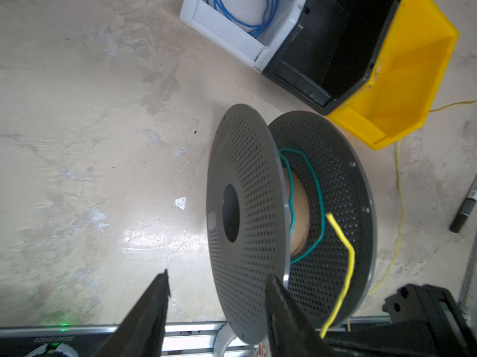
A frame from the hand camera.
- remaining gripper advance to the yellow bin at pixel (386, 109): 11.4 inches
- gripper-frame vertical shift to the yellow bin: up 1.0 inches
- L/R offset from the jaws to the yellow bin: right 11.7 inches
